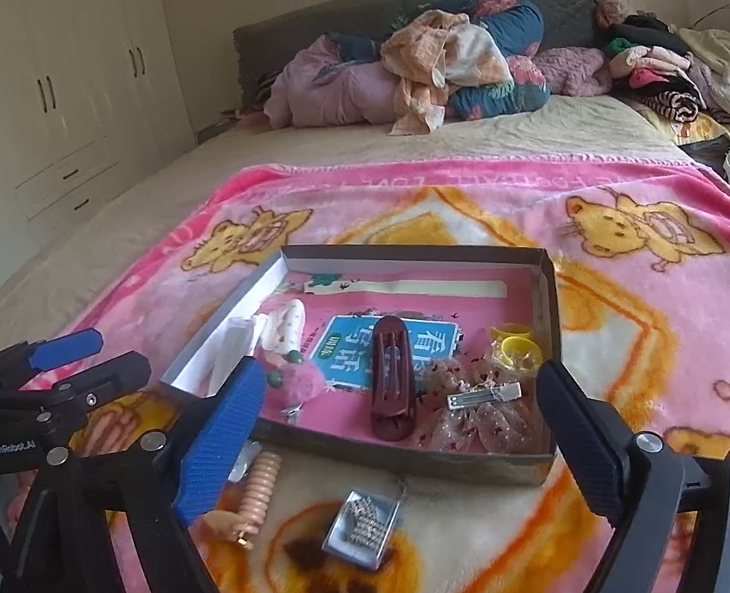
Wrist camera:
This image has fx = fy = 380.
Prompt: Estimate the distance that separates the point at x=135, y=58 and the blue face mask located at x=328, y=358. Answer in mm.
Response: There isn't a blue face mask in this view.

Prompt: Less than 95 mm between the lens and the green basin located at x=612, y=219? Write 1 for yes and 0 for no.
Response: The camera can't see the green basin from here.

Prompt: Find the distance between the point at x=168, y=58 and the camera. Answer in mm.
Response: Around 2228 mm.

